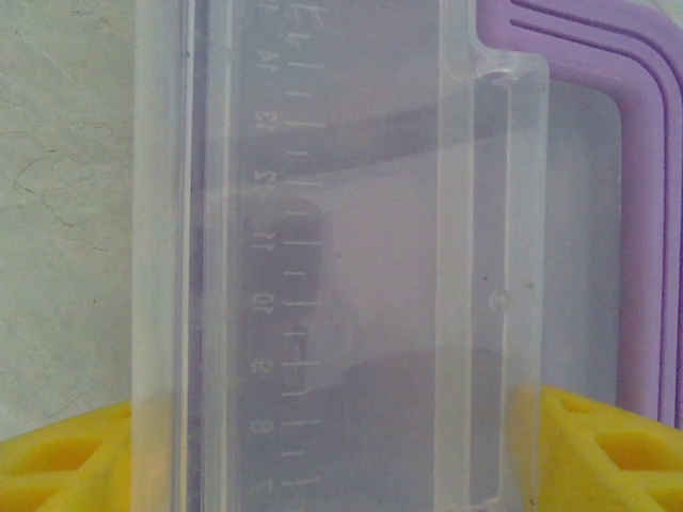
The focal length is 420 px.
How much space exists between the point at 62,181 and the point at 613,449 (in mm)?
179

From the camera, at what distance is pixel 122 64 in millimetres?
158

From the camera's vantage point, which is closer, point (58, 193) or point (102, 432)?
point (102, 432)

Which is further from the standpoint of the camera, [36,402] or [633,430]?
[36,402]

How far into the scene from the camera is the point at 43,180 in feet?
0.49

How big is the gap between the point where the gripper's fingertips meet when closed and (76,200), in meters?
0.13

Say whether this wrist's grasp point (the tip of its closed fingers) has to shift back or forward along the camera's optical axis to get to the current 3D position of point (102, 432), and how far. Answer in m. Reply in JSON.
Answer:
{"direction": "back", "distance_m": 0.022}

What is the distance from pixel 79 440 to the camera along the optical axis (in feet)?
0.23

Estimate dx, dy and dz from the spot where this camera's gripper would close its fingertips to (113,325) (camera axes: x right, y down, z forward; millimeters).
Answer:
(-86, -9, 67)

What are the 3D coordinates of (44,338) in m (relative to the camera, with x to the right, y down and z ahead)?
(-0.107, 0.030, 0.152)

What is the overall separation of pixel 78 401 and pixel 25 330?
33 millimetres

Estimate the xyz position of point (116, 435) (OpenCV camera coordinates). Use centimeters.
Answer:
(-3.7, 3.0, 7.0)

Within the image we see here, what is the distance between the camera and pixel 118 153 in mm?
158

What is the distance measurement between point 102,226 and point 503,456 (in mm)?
151

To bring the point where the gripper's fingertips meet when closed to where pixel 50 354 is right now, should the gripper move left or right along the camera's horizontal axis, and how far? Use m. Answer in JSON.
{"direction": "left", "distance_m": 0.106}

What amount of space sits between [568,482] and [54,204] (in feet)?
0.57

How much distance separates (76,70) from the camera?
0.15 metres

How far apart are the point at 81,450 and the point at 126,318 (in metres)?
0.10

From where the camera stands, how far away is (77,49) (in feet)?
0.50

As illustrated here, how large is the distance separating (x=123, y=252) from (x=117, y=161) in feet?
0.11

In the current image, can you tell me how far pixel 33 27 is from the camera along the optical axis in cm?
14.8

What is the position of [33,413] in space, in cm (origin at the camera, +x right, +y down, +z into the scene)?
(-11.0, 5.7, 15.2)

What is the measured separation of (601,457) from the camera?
63 millimetres

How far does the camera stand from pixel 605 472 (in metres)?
0.06
